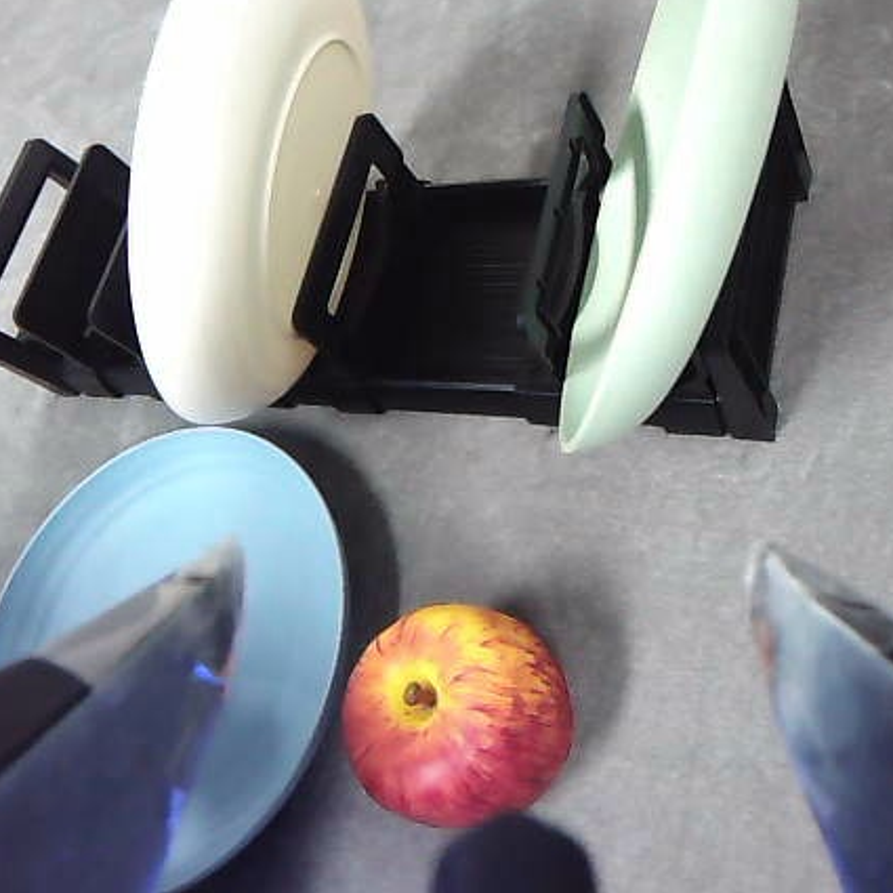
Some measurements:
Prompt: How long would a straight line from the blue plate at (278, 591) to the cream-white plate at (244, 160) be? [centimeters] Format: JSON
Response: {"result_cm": 19.4}

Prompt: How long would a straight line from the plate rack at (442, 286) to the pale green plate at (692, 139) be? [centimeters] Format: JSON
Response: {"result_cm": 24.3}

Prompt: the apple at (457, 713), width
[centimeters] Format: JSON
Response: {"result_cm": 7.3}

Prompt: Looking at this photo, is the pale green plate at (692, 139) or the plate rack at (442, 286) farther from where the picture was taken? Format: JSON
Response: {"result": "plate rack"}

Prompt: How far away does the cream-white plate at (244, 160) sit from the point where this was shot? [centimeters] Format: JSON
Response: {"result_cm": 30.4}

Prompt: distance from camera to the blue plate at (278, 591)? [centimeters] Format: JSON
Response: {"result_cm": 41.1}

